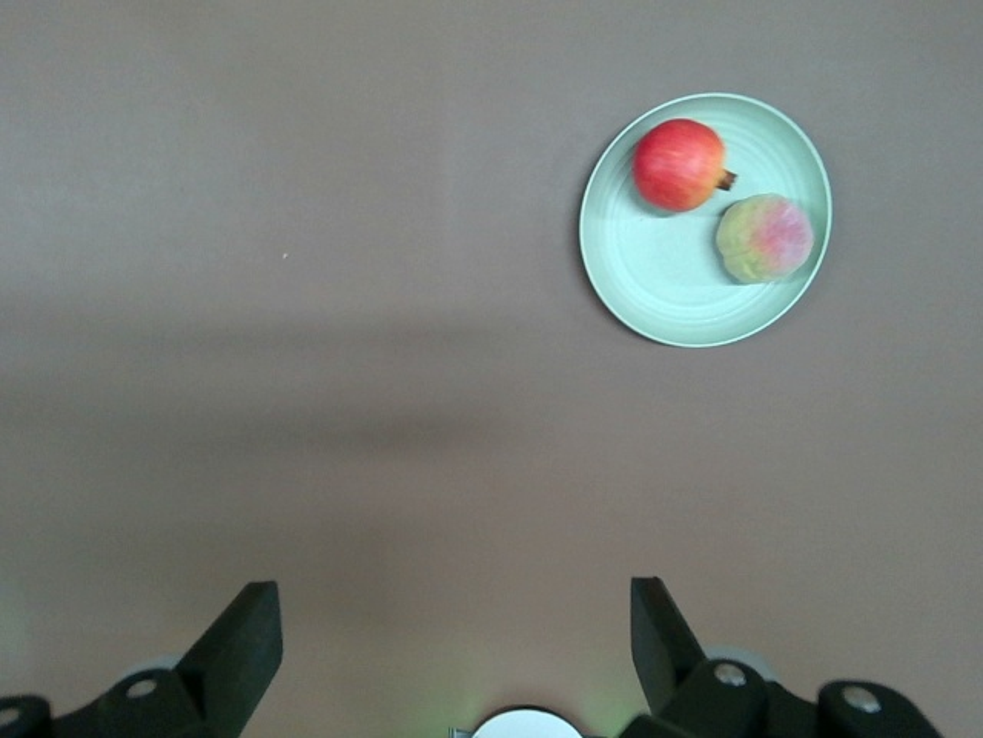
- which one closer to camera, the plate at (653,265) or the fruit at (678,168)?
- the fruit
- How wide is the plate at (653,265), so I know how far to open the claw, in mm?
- roughly 228 millimeters
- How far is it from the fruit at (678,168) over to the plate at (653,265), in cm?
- roughly 10.5 centimeters
